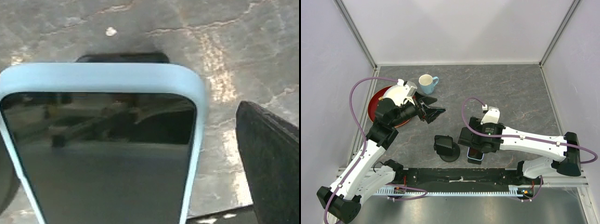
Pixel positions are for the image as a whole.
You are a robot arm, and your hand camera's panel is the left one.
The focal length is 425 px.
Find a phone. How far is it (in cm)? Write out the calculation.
Pixel: (97, 167)
Edges: (10, 156), (198, 156)
Size in the image = 198 - 10 = 188 px
Actual size ≈ 7.5 cm
Distance = focal length * actual size / size in the image = 425 * 7.5 / 188 = 17.0 cm
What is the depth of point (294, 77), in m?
0.308
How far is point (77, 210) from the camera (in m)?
0.205
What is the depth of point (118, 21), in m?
0.315
